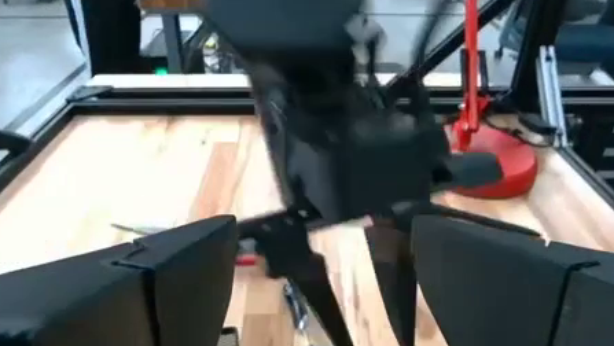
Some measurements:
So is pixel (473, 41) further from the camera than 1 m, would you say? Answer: No.
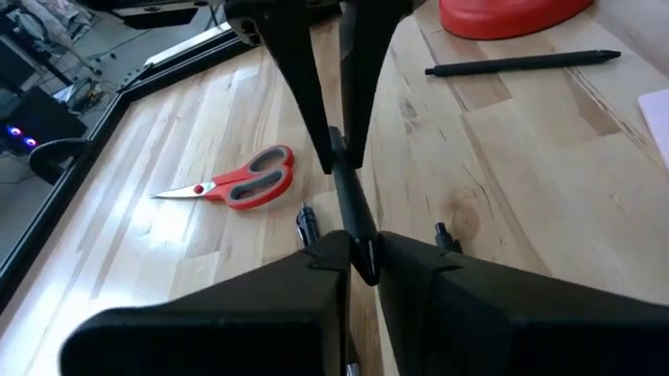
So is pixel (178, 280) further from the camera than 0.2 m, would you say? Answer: Yes.
